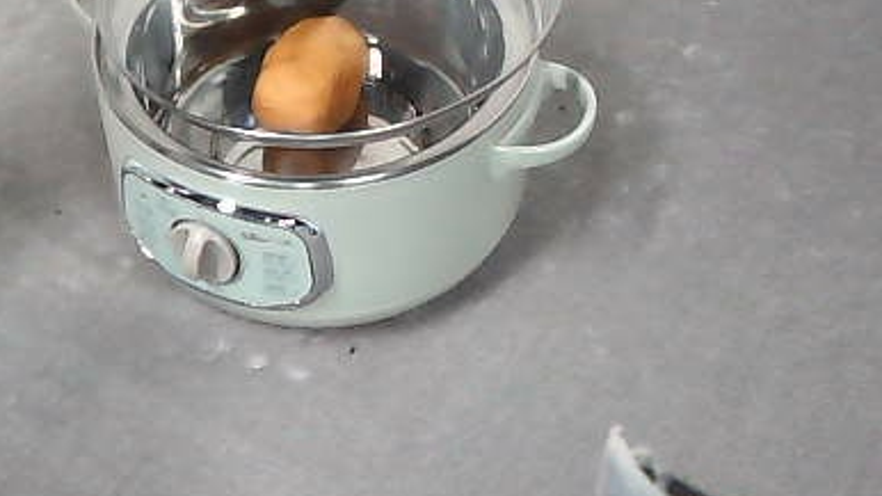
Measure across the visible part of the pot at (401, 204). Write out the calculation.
Actual size ≈ 23.0 cm
Opposite edges: (108, 144), (541, 39)
Size in pixels = sqrt((541 - 108)^2 + (144 - 39)^2) = 446 px
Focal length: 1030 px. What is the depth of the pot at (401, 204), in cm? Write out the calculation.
Depth = focal length * actual size / size in pixels = 1030 * 23.0 / 446 = 53.1 cm
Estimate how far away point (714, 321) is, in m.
0.578
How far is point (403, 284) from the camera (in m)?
0.544
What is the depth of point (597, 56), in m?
0.712
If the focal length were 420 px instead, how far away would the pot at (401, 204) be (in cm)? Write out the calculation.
Depth = focal length * actual size / size in pixels = 420 * 23.0 / 446 = 21.7 cm
